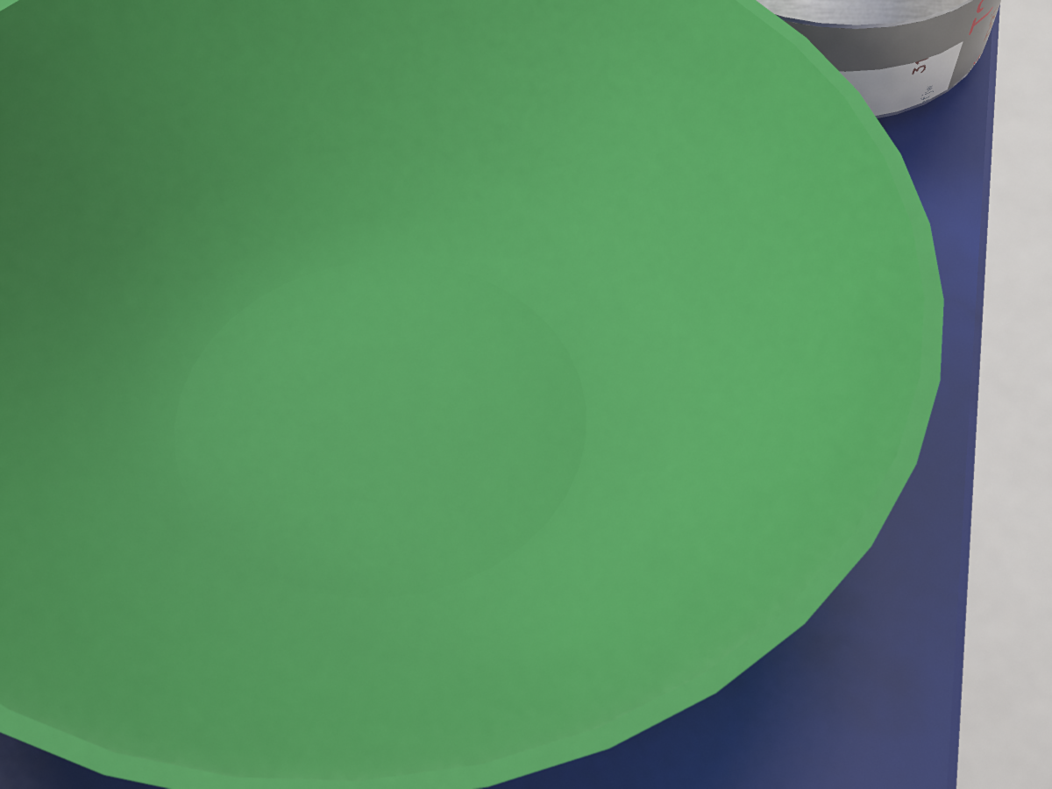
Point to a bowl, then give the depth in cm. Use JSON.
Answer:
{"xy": [432, 375], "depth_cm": 27.8}

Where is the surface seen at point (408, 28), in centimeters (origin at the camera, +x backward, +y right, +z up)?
(-29.8, -2.4, 7.4)

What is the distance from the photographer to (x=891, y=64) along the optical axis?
1.013ft

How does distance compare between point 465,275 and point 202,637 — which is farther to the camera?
point 465,275

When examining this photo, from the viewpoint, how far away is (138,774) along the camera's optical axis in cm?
18.2

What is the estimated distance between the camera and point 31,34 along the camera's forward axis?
0.892 ft

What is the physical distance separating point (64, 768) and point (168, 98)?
0.13m

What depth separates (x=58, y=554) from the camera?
244 mm

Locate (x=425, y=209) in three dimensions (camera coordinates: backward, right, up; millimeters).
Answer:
(-301, -21, 38)

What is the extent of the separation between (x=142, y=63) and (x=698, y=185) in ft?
0.36

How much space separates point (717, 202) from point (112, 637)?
135 mm

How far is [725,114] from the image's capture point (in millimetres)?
278

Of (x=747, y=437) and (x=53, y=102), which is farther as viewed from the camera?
(x=53, y=102)

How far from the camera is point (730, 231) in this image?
27.6 cm

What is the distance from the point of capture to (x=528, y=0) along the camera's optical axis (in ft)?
0.96

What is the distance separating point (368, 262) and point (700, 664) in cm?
12.4

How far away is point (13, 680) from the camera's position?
0.20 metres

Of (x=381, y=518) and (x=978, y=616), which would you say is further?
(x=978, y=616)
